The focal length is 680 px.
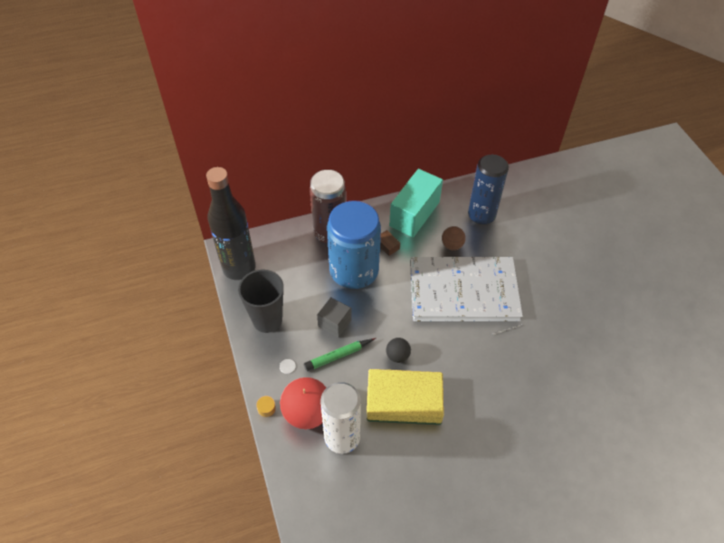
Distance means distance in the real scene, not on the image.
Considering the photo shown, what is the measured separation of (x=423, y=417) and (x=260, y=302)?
331mm

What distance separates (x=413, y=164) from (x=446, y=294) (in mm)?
700

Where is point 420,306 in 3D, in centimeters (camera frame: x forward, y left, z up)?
(112.6, -9.7, -5.8)

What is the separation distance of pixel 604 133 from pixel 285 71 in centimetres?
160.1

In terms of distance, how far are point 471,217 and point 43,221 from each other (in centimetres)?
167.3

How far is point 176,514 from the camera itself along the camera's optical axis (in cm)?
174.2

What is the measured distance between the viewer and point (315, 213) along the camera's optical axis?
1161mm

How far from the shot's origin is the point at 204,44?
1294 mm

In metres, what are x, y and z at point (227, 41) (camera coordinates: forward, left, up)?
(1.305, 0.259, 0.445)

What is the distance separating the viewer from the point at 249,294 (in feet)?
3.568

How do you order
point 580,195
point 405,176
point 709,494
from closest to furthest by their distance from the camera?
point 709,494, point 580,195, point 405,176

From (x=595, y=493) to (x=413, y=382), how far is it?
0.302 metres

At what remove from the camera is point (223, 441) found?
1858 mm

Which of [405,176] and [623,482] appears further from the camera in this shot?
[405,176]

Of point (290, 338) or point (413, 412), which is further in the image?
point (290, 338)

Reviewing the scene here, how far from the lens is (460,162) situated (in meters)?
1.820

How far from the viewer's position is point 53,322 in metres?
2.075

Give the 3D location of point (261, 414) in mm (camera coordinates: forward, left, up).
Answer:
(1024, 153, -217)

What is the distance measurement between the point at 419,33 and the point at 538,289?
63.0 centimetres

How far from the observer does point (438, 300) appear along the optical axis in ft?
3.720

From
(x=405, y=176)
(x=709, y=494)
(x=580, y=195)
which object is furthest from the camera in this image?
(x=405, y=176)

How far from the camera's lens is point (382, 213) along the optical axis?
1.263 metres
